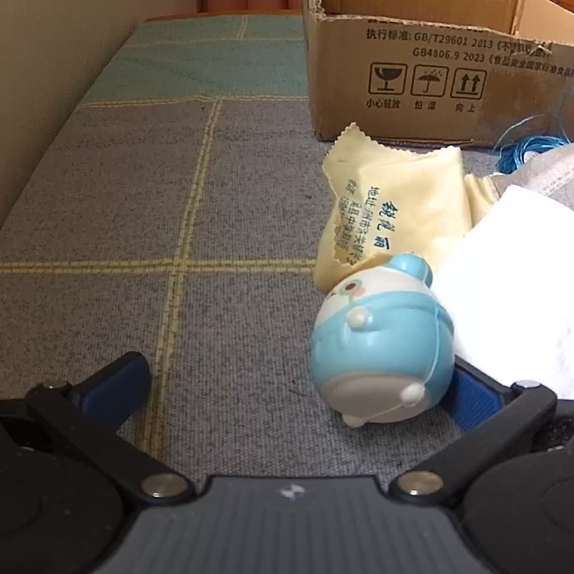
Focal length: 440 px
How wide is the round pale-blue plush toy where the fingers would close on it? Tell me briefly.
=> Something like 41 mm.
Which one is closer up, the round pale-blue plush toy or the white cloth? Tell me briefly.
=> The round pale-blue plush toy, it seems.
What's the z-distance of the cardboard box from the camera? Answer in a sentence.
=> It's about 205 mm away.
